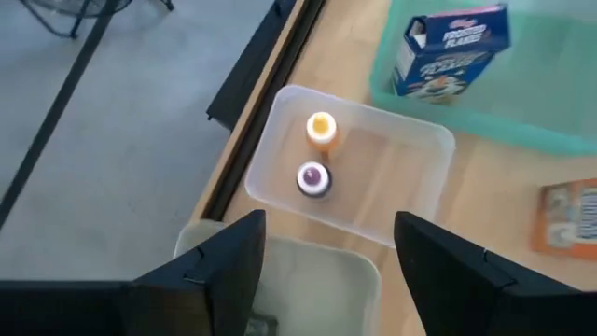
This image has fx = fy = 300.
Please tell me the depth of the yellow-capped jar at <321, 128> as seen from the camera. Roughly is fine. 27 cm
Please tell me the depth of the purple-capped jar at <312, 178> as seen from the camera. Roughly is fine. 26 cm
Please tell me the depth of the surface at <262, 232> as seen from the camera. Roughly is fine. 10 cm
